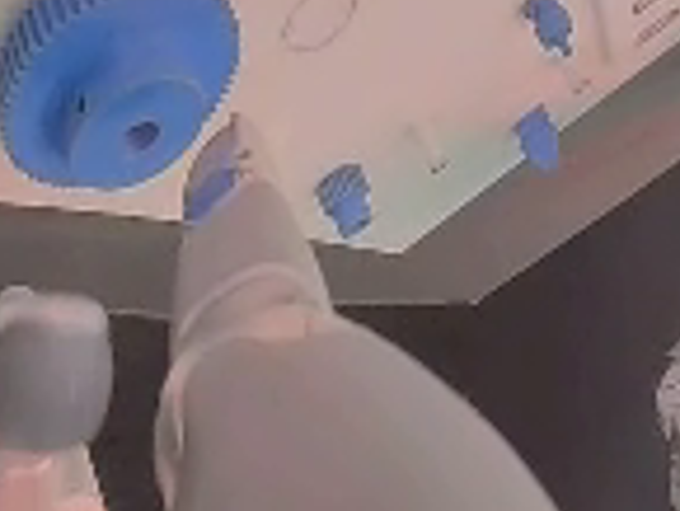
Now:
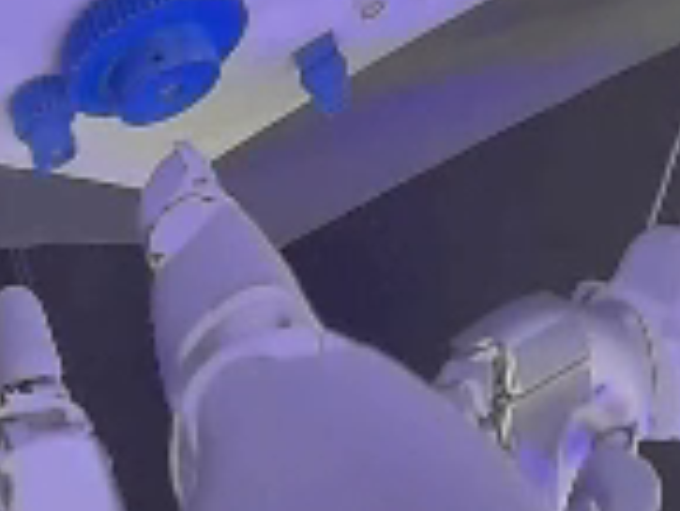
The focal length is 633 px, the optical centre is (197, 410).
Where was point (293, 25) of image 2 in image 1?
[514, 106]
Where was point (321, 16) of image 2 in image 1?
[535, 94]
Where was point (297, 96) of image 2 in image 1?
[516, 157]
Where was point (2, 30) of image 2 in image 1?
[329, 131]
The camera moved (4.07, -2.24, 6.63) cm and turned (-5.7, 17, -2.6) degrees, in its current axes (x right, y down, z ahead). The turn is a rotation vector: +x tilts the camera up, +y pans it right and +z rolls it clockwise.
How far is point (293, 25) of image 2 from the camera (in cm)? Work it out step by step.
Match in image 1: (514, 106)
Lens distortion: too large to triangulate
Depth ≈ 23.2 cm
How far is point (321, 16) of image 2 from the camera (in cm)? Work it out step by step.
Match in image 1: (535, 94)
Lens distortion: too large to triangulate
Depth ≈ 23.3 cm
